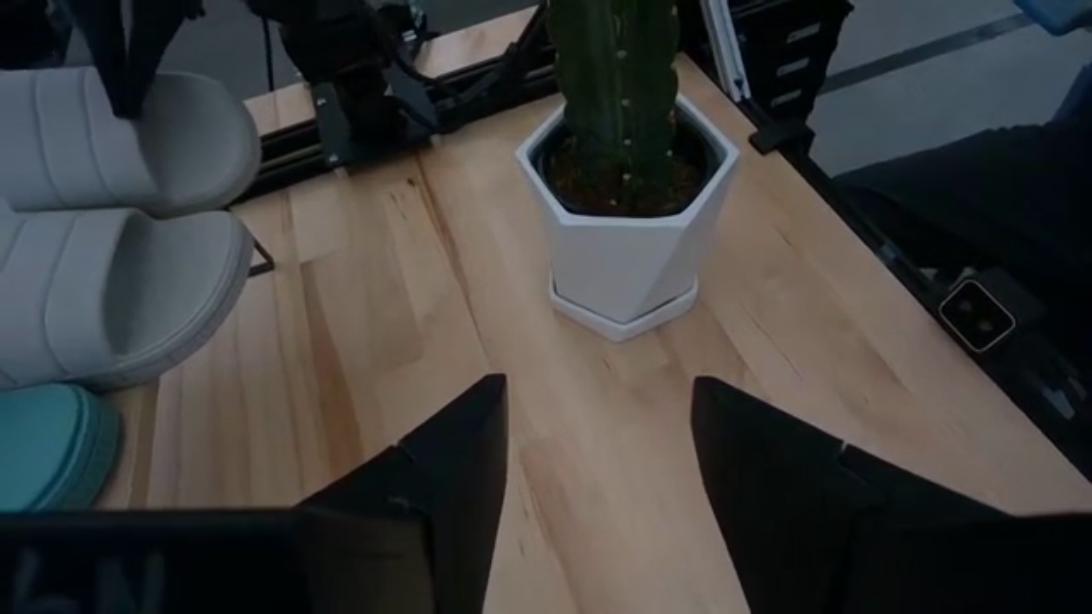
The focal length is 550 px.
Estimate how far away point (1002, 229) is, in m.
0.631
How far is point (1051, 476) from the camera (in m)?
0.357
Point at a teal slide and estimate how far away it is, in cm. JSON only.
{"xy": [58, 425], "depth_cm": 26.3}
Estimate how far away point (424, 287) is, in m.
0.500
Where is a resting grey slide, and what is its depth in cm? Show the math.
Position in the image: (123, 282)
Opposite edges: (126, 210), (126, 384)
Apparent size = 384 − 210 = 174 px
Physical size ≈ 10.0 cm
Depth = focal length × physical size ÷ apparent size = 550 × 10.0 ÷ 174 = 31.6 cm
